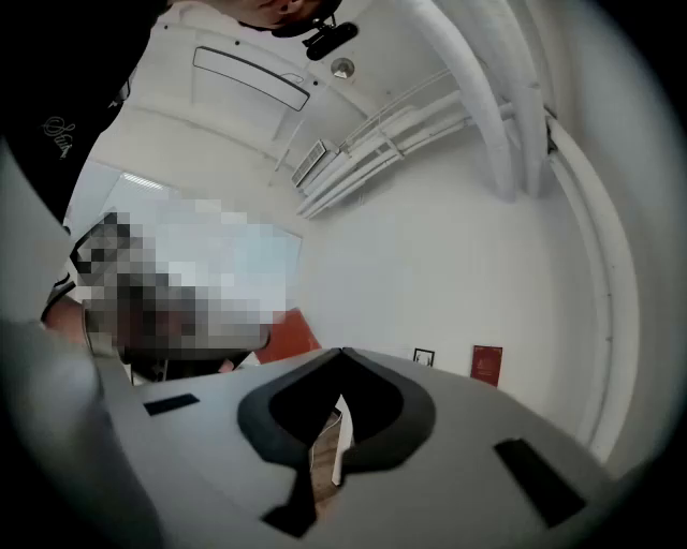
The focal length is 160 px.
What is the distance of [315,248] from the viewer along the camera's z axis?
286.4 cm

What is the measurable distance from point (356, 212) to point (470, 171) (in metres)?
1.450

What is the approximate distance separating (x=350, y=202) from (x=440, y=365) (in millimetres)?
2324

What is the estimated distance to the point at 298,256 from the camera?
2.701m

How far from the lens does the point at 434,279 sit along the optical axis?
3.732 ft

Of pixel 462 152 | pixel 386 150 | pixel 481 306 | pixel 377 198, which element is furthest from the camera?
pixel 377 198

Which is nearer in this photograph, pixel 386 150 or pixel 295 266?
pixel 386 150

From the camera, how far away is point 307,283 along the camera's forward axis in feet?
8.942

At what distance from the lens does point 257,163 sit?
90.39 inches

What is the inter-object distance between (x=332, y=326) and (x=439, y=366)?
4.256ft

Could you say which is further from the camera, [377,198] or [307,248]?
[307,248]

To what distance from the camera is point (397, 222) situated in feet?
5.146

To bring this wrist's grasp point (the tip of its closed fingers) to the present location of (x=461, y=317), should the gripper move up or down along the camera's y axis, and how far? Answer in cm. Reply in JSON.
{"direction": "down", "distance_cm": 26.0}

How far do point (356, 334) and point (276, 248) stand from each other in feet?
5.932

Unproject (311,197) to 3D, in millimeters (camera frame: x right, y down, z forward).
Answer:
(-488, -1102, 2283)

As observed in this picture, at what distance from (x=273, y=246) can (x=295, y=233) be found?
473 millimetres

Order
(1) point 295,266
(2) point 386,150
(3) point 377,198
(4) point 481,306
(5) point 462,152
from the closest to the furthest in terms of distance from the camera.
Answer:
1. (4) point 481,306
2. (5) point 462,152
3. (2) point 386,150
4. (3) point 377,198
5. (1) point 295,266

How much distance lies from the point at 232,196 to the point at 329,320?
2.330m

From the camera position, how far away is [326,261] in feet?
8.029

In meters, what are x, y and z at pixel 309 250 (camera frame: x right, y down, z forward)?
(-0.617, -0.367, 2.826)

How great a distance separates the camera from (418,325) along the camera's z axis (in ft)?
3.737

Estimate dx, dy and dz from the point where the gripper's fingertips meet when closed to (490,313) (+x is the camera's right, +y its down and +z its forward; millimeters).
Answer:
(903, 211, 670)

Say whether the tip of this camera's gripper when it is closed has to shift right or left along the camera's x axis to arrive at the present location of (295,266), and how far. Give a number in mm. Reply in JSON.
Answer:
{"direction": "left", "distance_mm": 809}

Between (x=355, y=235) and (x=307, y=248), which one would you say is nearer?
(x=355, y=235)

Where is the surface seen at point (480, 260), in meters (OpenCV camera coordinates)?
(0.917, -0.073, 0.898)

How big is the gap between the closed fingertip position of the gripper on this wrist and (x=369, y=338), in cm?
149.1

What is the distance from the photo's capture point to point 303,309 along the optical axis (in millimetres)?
2610
